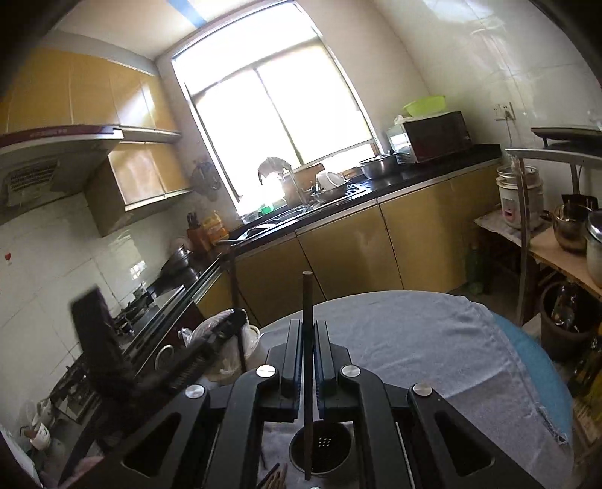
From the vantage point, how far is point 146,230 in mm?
1343

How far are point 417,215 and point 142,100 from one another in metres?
1.868

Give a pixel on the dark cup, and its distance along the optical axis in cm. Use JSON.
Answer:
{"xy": [322, 448], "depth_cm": 24.0}

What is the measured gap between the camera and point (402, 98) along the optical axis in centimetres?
123.9

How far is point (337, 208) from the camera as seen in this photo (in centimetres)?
104.9

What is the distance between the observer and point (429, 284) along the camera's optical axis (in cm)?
118.2

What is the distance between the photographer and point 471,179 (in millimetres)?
920

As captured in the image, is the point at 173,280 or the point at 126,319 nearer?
the point at 126,319

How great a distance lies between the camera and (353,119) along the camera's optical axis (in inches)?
55.07

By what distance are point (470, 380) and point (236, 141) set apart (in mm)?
1827

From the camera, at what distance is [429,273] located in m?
1.151

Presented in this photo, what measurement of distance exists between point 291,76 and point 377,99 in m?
0.644

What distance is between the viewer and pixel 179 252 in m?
1.359

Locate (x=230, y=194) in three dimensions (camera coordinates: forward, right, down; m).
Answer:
(1.600, -0.551, -0.526)

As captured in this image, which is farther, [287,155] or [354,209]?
[287,155]

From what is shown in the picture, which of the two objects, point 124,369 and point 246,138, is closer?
point 124,369

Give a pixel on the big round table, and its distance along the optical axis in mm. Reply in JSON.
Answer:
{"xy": [432, 339], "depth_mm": 393}

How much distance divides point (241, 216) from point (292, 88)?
1.056 metres

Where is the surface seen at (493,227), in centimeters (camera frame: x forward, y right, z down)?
(80.2, 87.7, -17.4)
